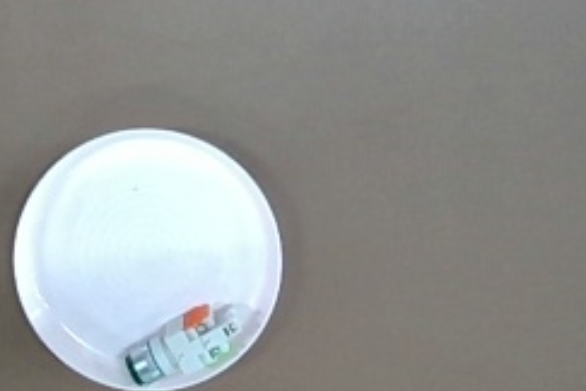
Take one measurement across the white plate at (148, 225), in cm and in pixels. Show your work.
Actual span ≈ 18.3 cm
Edge pixels: (15, 261), (280, 261)
Span in pixels = 280 - 15 = 265 px
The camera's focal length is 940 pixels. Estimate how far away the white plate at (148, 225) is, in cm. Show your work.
Depth = focal length × actual span / span in pixels = 940 × 18.3 / 265 = 64.9 cm
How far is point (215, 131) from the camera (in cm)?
64.7
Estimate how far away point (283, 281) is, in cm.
65.6
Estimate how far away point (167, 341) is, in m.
0.64
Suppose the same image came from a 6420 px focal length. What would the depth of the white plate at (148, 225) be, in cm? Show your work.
Depth = focal length × actual span / span in pixels = 6420 × 18.3 / 265 = 443.3 cm
